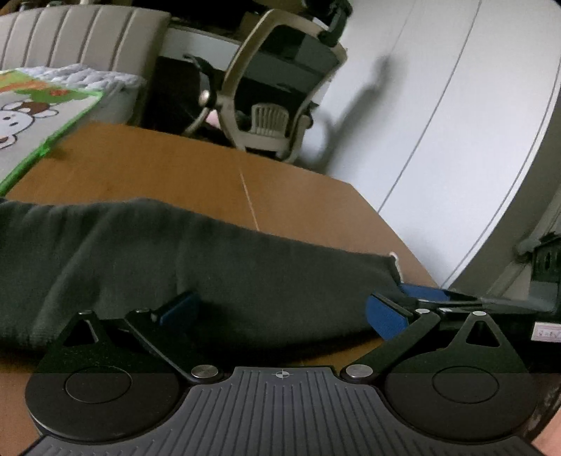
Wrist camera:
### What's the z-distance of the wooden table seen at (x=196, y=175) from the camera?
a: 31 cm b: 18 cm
a

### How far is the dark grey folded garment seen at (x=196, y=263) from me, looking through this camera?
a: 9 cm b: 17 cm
b

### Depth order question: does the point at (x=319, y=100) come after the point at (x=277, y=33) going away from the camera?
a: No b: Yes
b

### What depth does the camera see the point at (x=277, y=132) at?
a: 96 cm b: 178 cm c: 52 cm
a

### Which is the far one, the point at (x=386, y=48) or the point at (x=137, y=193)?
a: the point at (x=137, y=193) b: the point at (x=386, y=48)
b

